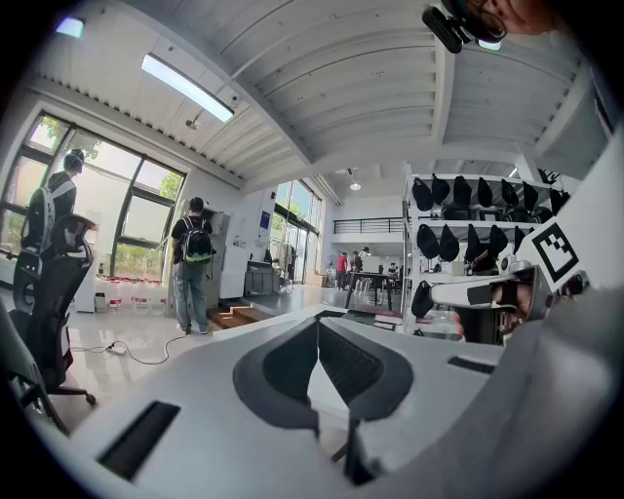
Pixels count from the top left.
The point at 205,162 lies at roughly 7 feet from the camera.
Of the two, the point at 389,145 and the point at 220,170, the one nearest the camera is the point at 389,145.
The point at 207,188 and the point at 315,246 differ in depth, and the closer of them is the point at 207,188.
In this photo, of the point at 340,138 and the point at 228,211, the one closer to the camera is the point at 340,138.
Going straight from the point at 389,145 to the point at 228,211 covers 10 feet.
